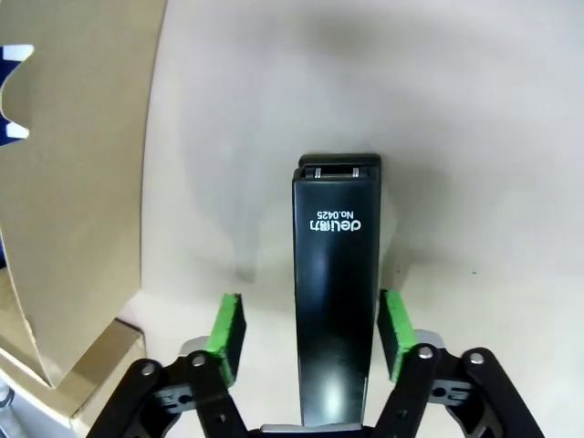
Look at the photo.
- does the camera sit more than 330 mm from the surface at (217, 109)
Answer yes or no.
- no
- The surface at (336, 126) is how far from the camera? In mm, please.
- about 126 mm
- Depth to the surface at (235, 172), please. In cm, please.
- about 14.1 cm
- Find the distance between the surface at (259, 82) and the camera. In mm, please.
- about 124 mm
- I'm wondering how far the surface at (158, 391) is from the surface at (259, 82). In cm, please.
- about 11.8 cm
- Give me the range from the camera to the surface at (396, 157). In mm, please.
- about 126 mm
